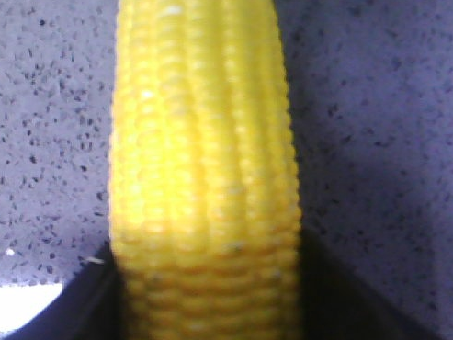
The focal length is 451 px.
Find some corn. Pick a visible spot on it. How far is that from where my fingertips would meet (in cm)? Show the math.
Where the fingertips would meet: pixel (215, 277), depth: about 11.7 cm
Corn: pixel (202, 172), depth: about 9.4 cm
Forward = object depth - fingertip depth = 9.4 - 11.7 = -2.3 cm
Right of the fingertips: about -0.3 cm
Down from the fingertips: about -2.8 cm
Total distance = sqrt(forward^2 + right^2 + down^2) = sqrt((-2.3)^2 + (-0.3)^2 + (-2.8)^2) = 3.6 cm
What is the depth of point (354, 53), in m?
0.142
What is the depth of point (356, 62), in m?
0.142
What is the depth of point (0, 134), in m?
0.143
